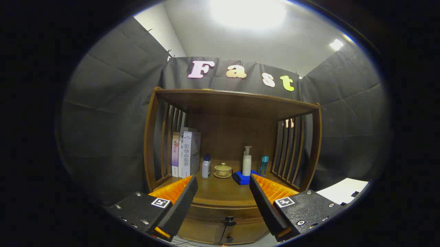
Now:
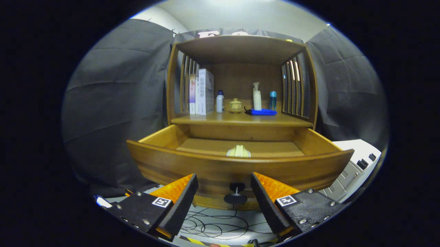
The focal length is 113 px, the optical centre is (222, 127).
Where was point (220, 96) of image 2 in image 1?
[207, 162]
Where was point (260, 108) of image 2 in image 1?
[248, 173]
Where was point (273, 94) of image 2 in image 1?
[265, 160]
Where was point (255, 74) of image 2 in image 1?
[247, 131]
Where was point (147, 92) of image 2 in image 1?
[128, 129]
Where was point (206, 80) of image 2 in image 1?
[191, 146]
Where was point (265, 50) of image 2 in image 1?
[267, 110]
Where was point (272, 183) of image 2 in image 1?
on the gripper
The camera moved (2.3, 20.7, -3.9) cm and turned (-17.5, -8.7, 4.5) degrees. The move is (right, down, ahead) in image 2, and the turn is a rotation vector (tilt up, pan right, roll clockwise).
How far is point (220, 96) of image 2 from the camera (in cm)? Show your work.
In image 1: (207, 162)
Lens distortion: too large to triangulate
Depth ≈ 55.1 cm
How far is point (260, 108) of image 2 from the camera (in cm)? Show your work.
In image 1: (248, 173)
Lens distortion: too large to triangulate
Depth ≈ 58.1 cm
